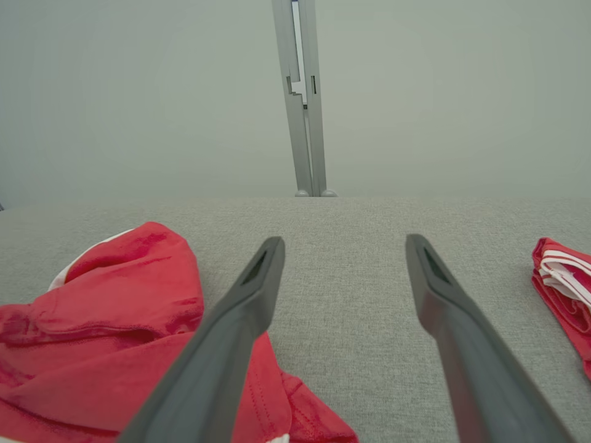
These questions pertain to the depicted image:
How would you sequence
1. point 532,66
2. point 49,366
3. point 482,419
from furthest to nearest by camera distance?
point 532,66
point 49,366
point 482,419

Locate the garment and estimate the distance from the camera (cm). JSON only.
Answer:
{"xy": [93, 319], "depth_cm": 19.9}

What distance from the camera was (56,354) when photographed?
0.636 ft

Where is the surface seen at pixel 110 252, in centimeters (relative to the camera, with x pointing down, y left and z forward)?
(2.6, 15.7, 27.8)

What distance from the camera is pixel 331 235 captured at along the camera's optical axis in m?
0.35

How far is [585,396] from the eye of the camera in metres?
0.17

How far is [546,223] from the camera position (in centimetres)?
33.0

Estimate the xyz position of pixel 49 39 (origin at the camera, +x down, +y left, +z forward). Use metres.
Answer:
(-0.415, 0.559, 0.729)

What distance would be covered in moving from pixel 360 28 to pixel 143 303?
0.60 metres

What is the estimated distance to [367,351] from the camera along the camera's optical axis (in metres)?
0.22

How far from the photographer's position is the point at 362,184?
740mm

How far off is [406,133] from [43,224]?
0.66 m

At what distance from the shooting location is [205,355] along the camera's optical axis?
0.226 feet

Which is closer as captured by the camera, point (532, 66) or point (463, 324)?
point (463, 324)

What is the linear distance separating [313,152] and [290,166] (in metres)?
0.07

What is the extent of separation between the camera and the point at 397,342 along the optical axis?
0.22 m

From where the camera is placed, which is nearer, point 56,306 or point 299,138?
point 56,306

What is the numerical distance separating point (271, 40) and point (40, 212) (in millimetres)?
513
